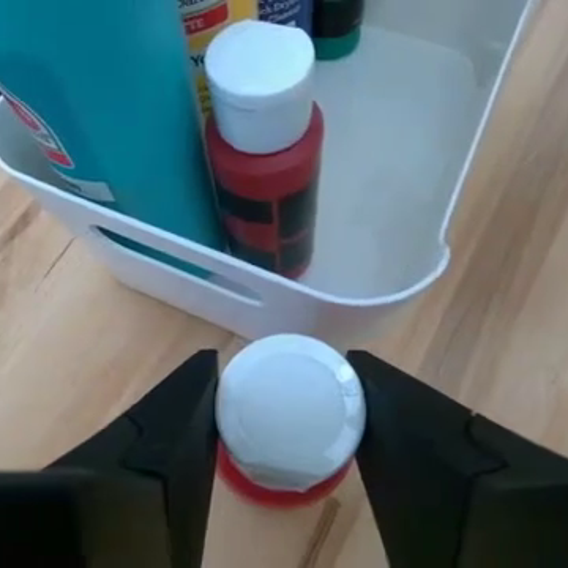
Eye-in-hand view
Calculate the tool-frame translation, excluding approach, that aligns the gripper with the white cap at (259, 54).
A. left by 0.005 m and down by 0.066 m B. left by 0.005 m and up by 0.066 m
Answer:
B.
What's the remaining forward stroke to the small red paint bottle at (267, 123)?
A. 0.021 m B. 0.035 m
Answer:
B.
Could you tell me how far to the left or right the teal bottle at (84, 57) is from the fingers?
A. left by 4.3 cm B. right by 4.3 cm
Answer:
A.
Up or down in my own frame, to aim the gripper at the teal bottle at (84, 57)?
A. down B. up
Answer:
B.
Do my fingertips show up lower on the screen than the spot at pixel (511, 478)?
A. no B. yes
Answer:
A.
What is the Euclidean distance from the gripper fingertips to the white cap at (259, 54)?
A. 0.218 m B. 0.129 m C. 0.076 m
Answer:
C.
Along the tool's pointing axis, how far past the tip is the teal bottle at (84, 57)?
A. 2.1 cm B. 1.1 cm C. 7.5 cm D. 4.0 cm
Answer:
A.
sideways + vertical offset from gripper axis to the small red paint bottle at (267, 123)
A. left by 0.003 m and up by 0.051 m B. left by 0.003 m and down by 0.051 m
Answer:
A.
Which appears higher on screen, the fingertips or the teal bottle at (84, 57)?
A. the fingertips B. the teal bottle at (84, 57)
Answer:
B.
